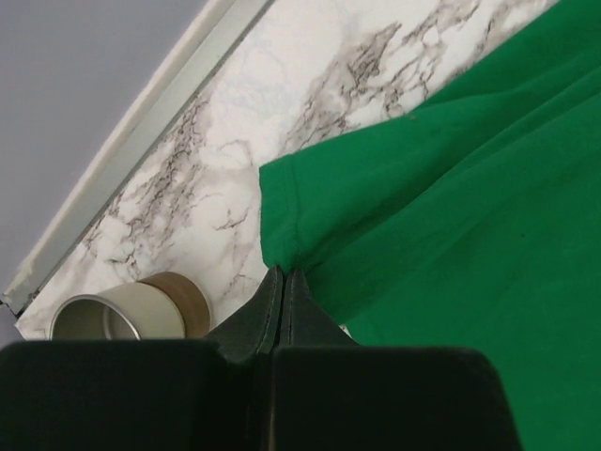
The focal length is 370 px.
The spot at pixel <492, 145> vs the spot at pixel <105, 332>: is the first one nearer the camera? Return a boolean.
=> true
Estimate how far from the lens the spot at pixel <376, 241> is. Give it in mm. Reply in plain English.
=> Relative to the camera, the spot at pixel <376, 241> sits at a depth of 198 mm.
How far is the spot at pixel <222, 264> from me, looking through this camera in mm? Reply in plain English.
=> The spot at pixel <222, 264> is at a depth of 284 mm.
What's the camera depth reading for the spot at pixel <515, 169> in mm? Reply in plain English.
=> The spot at pixel <515, 169> sits 198 mm from the camera.
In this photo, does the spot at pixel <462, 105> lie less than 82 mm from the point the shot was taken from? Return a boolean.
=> false
